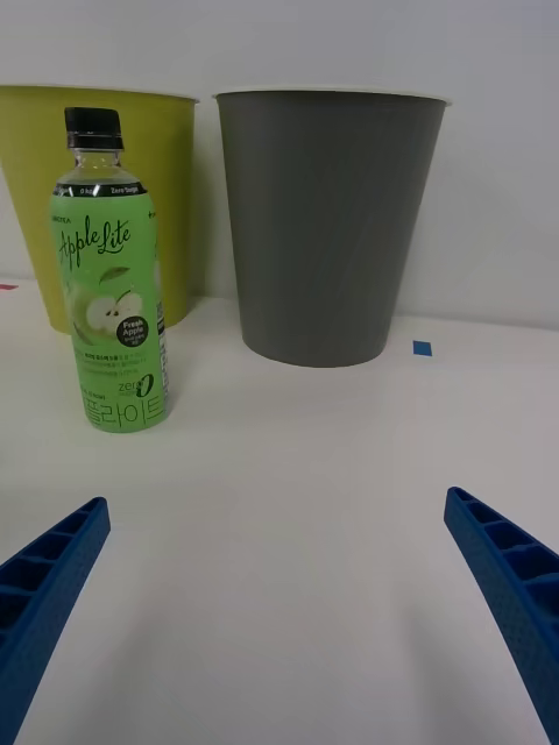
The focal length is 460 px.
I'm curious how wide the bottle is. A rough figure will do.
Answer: 6 cm
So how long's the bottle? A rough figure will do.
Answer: 20 cm
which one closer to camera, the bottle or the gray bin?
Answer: the bottle
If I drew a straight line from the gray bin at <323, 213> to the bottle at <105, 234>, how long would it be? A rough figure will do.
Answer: 17 cm
